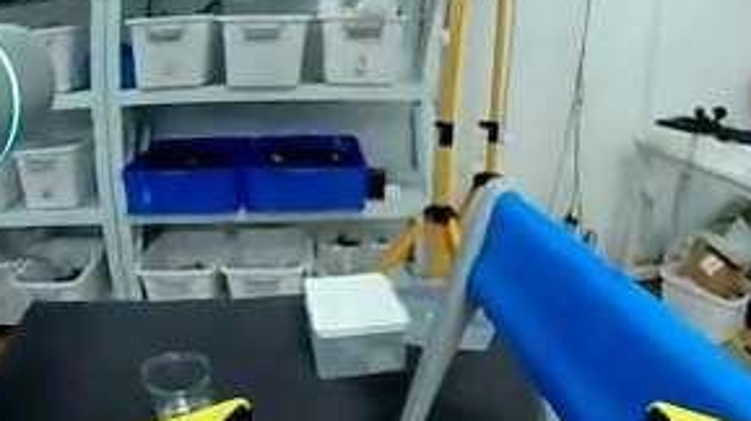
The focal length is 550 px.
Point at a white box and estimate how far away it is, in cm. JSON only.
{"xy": [357, 318], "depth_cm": 58.6}
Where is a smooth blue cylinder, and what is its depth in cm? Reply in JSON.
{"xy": [598, 354], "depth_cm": 21.6}
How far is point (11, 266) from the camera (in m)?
1.539
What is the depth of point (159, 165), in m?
1.859
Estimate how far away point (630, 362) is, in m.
0.198
